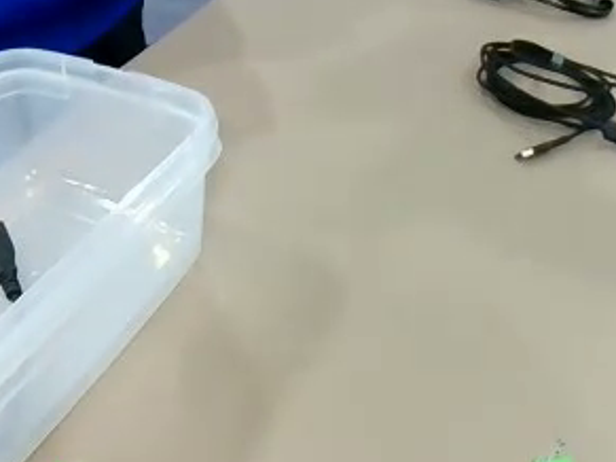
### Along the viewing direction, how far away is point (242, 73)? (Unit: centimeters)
Depth: 71.8 cm.

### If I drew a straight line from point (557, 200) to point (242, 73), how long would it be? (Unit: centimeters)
~31.7 cm

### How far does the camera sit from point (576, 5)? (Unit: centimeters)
Around 83.4 cm.

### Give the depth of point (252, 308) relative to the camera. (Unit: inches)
Somewhere near 19.6 in.

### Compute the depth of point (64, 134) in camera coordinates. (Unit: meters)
Roughly 0.536 m.

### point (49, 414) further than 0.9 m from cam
no

